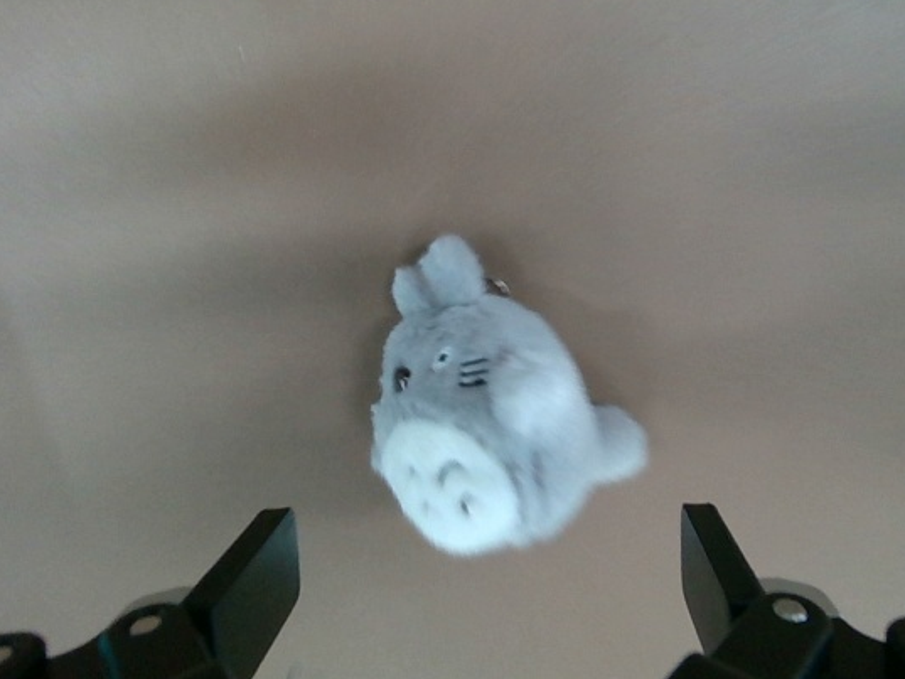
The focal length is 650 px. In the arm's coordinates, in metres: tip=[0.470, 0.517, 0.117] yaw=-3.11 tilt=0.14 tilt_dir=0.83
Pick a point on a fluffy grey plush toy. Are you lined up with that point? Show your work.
Fluffy grey plush toy: at (492, 447)
Spot straight below the gripper: (504, 463)
Offset right in the picture ≈ -0.004 m
Offset up in the picture ≈ 0.004 m
Picture right, in the arm's axes = (cos(yaw), sin(yaw)) = (cos(-3.11), sin(-3.11)) = (-1.000, -0.032)
Picture up, in the arm's axes = (-sin(yaw), cos(yaw)) = (0.032, -1.000)
Move = offset right · picture right + offset up · picture up = -0.004 · (-1.000, -0.032) + 0.004 · (0.032, -1.000) = (0.004, -0.004) m
Goal = tip + move = (0.470, 0.517) + (0.004, -0.004) = (0.474, 0.513) m
Distance to move = √(0.004² + (-0.004)²) = 0.006 m
Lined up (within 0.02 m)? 0.006 < 0.02, so yes
